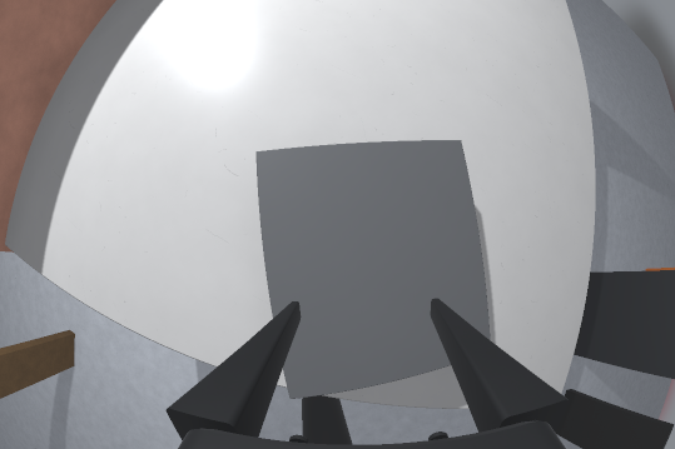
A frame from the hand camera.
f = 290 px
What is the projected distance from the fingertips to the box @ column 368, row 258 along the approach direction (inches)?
It's 3.2 inches.

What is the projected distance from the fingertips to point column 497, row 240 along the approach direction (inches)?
It's 6.5 inches.

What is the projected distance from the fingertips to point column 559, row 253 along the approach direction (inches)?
It's 7.1 inches.

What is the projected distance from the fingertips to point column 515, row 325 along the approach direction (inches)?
It's 5.5 inches.

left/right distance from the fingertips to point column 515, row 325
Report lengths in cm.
That's 18.9 centimeters to the right.

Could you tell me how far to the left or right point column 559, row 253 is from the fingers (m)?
About 0.273 meters to the right, I think.

